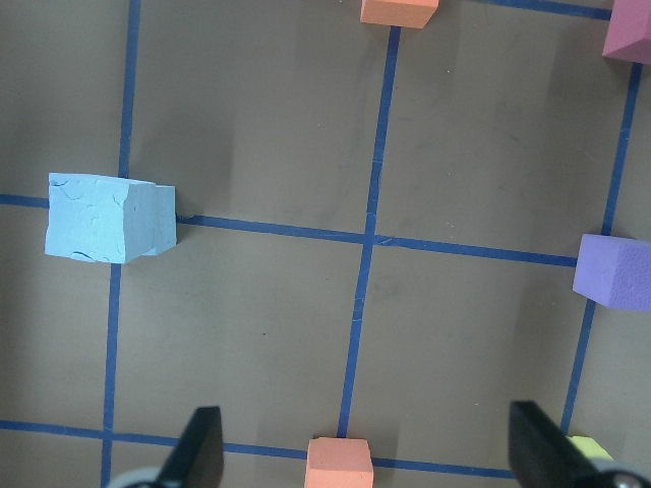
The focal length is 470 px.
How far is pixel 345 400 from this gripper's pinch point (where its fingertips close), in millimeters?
353

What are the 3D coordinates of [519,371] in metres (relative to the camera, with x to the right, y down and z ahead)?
(0.201, 0.134, 0.495)

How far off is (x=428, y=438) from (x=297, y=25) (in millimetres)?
438

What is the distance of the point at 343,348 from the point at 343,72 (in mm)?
273

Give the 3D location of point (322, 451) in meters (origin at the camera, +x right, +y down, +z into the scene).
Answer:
(-0.005, 0.210, 0.477)

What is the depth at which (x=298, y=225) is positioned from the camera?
1.536ft

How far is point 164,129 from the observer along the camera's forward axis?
17.85 inches

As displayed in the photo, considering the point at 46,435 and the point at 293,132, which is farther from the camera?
the point at 46,435

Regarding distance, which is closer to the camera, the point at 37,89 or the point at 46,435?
the point at 37,89

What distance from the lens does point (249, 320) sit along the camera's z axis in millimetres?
482

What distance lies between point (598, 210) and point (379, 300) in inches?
9.28

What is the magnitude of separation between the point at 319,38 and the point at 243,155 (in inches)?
5.15

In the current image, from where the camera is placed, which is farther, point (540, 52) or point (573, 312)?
point (573, 312)

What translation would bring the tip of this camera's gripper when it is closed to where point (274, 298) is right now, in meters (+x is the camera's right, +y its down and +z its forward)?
(-0.066, -0.003, 0.319)

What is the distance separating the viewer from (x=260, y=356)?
48.8 cm

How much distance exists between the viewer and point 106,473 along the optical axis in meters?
0.504

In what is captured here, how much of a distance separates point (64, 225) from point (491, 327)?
0.402 metres

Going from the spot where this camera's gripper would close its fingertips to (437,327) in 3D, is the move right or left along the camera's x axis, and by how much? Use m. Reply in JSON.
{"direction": "right", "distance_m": 0.102}

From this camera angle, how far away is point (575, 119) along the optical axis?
1.502 feet

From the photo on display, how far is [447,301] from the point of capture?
482 mm

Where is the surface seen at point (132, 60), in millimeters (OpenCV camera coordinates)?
(-183, -173, 444)

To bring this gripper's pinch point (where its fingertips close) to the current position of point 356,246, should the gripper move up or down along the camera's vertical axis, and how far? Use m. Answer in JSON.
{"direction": "up", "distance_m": 0.055}

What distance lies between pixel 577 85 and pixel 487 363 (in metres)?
0.289

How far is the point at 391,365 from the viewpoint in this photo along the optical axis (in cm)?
49.2

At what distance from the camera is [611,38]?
1.442 ft
